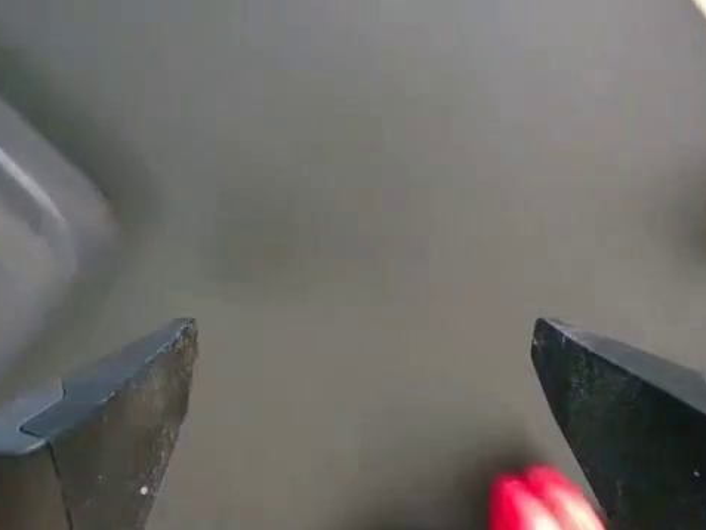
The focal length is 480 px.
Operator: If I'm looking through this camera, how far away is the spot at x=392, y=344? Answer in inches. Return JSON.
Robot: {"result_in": 10.4}
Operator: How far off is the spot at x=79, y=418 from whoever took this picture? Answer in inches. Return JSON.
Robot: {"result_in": 2.5}
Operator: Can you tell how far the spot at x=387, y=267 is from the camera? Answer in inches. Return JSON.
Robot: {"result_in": 10.2}
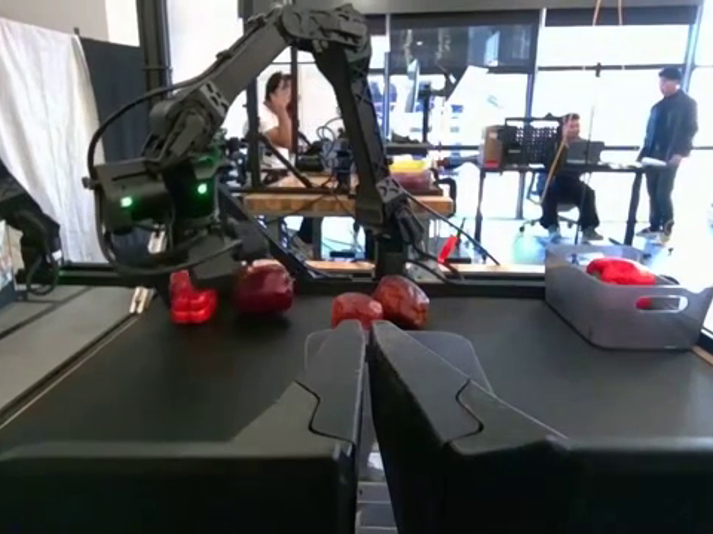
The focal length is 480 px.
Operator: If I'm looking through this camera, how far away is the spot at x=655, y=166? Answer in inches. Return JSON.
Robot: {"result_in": 150.8}
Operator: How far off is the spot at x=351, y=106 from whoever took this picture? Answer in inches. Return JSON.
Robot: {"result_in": 25.9}
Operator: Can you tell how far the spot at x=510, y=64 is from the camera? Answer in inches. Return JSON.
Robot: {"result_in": 157.1}
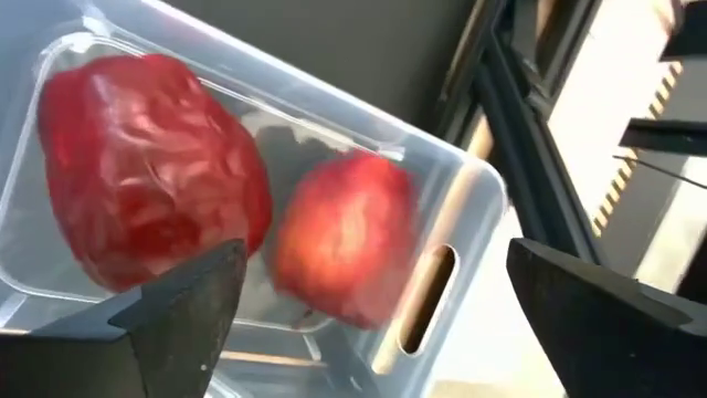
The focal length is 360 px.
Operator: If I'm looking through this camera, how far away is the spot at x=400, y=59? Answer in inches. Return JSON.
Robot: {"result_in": 8.1}
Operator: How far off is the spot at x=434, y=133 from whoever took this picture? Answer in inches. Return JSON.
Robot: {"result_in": 8.7}
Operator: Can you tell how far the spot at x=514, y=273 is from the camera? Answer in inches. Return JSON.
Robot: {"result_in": 4.1}
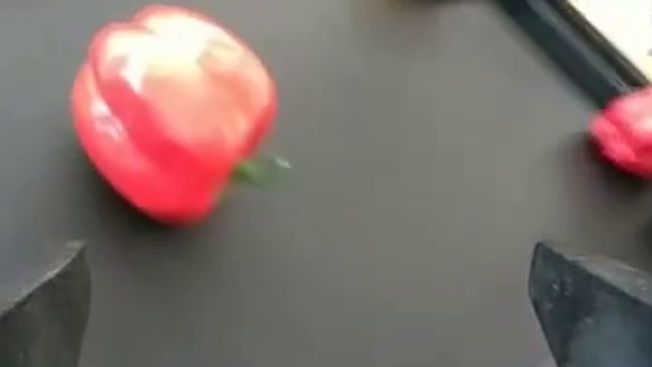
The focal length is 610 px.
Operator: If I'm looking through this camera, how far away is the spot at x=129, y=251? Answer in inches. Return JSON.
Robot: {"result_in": 10.3}
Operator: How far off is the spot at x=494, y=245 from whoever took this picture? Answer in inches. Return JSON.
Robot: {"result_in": 15.0}
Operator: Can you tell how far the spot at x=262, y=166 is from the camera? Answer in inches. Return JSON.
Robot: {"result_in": 12.8}
